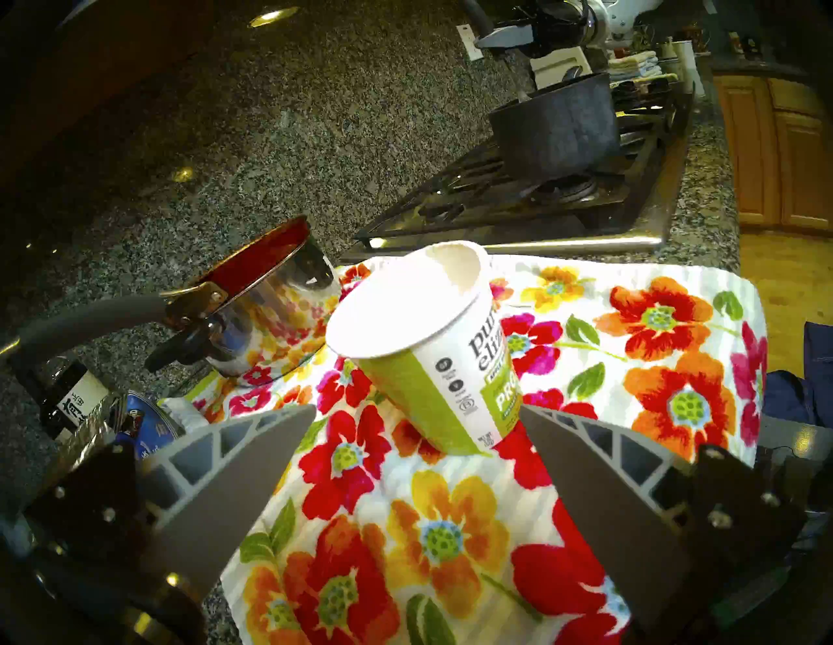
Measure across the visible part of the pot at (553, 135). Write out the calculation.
True span ≈ 13.2 cm
Edges: (498, 147), (615, 114)
Span in the image = sqrt((615 - 498)^2 + (147 - 114)^2) = 122 px
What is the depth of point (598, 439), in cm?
7.9
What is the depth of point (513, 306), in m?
0.257
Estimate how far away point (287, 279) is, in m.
0.311
